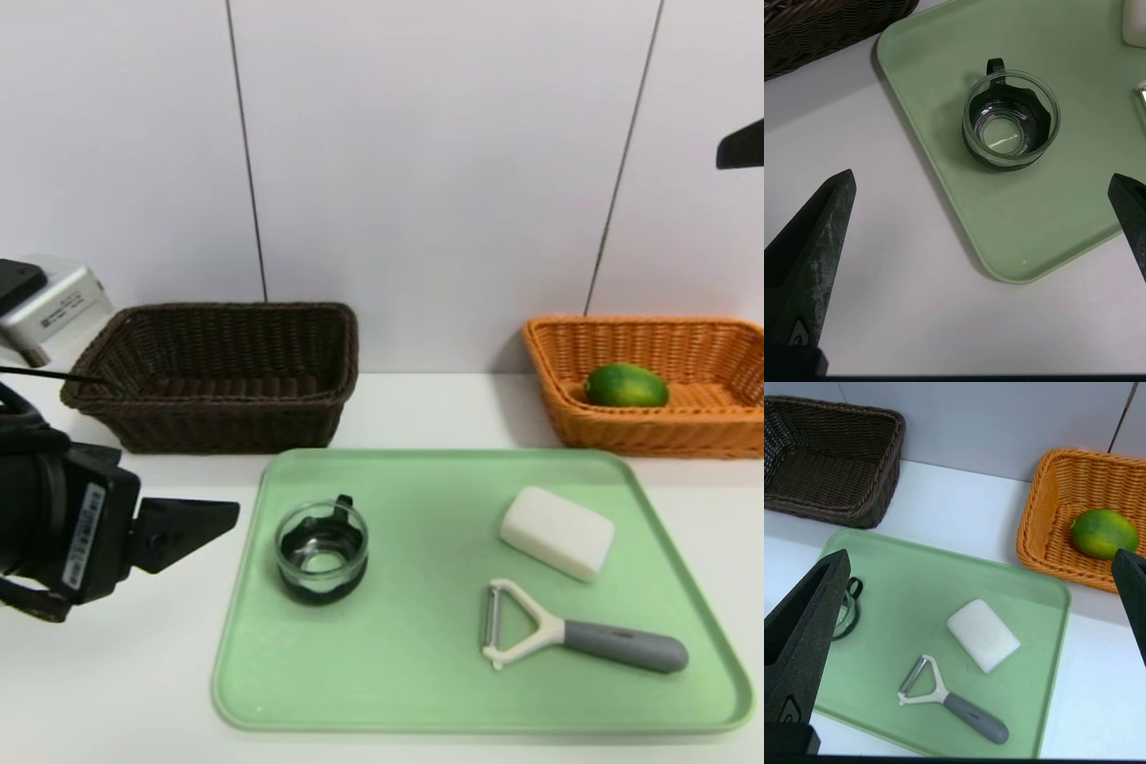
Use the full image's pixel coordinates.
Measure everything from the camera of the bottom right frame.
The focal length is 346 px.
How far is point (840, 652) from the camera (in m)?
0.480
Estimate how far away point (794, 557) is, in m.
0.562
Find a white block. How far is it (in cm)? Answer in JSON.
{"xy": [984, 636], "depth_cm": 44.1}
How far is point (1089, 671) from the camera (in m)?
0.434
